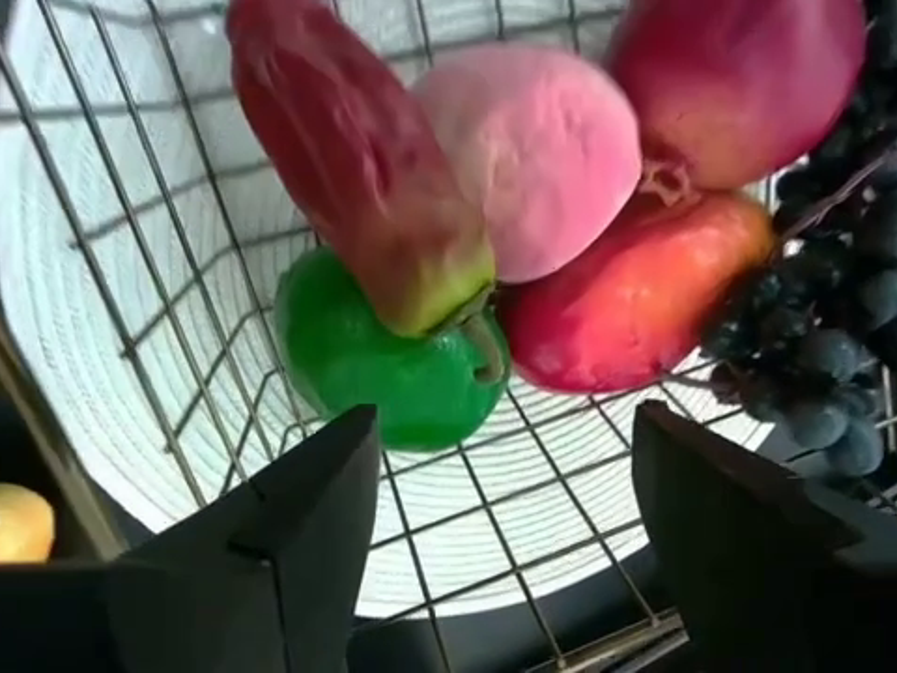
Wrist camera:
Q: For this image, determine the depth of the long red-green fruit.
a) 302 millimetres
b) 40 millimetres
c) 153 millimetres
d) 78 millimetres
A: c)
Q: Shift needed to aim at the long red-green fruit, excluding any forward motion?
a) left by 37 millimetres, down by 42 millimetres
b) right by 37 millimetres, down by 42 millimetres
c) right by 37 millimetres, up by 42 millimetres
d) left by 37 millimetres, up by 42 millimetres
A: d)
